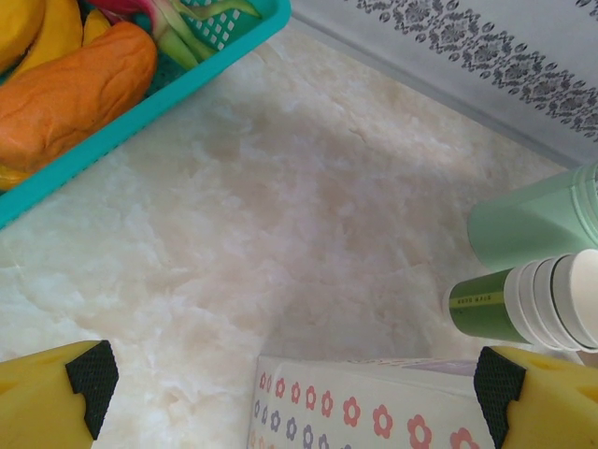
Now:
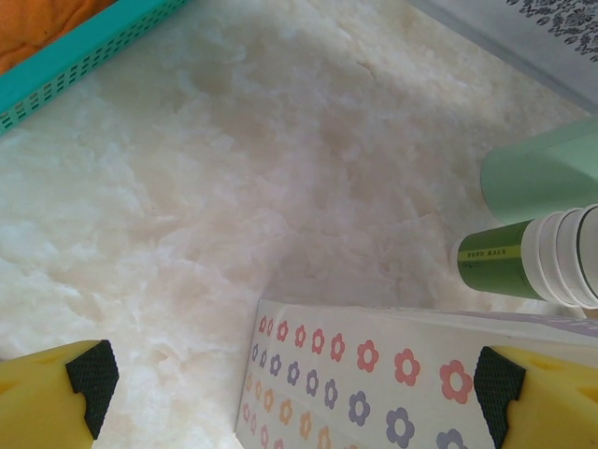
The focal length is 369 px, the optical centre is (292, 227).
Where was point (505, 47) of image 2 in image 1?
[483, 112]
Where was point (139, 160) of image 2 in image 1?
[158, 219]
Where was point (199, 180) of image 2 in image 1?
[210, 235]
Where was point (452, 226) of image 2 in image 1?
[443, 275]
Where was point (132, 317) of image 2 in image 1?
[147, 361]
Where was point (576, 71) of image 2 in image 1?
[549, 132]
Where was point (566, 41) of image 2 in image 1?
[537, 107]
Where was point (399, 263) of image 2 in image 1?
[394, 310]
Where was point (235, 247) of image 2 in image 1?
[242, 296]
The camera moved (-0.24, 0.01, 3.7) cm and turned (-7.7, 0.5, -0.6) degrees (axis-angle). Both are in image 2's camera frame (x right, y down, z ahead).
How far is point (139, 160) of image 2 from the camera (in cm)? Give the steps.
Match in image 1: (158, 219)
Lens distortion: small
Without the rotation = (158, 219) rotated by (7.7, -0.5, 0.6) degrees = (153, 167)
Disparity in x = 153 - 139 = 14 px
Pixels from centre = 153 - 292 = -139 px
Depth = (focal length · move right - pixels from centre · move ahead) / disparity = (369 · (-0.24) - (-139) · 3.7) / 14 = (-88.56 - (-514.3)) / 14 = 425.74 / 14 = 30.4 cm
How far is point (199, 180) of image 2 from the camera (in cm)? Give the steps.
Match in image 1: (210, 235)
Lens distortion: small
Without the rotation = (210, 235) rotated by (7.7, -0.5, 0.6) degrees = (206, 184)
Disparity in x = 206 - 199 = 7 px, too small to triangulate
Depth by eye ≈ 31.5 cm
